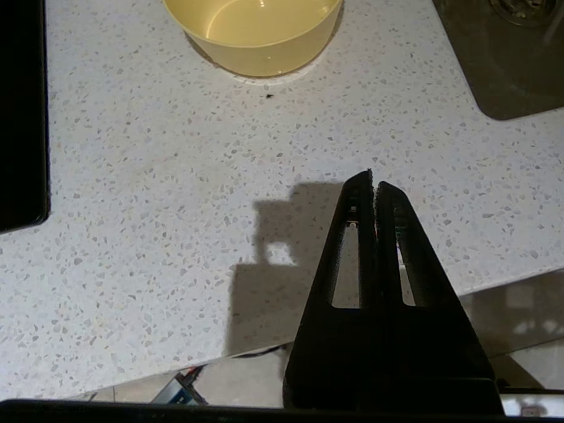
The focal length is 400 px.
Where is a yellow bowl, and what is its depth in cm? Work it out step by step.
Location: (257, 21)
Endpoints: (182, 26), (333, 26)
Span in the image = 333 - 182 = 151 px
Physical span ~ 10.1 cm
Depth = focal length * physical span / span in the image = 400 * 10.1 / 151 = 26.8 cm
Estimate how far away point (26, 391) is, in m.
0.224
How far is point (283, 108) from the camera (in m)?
0.274
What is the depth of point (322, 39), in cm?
27.0
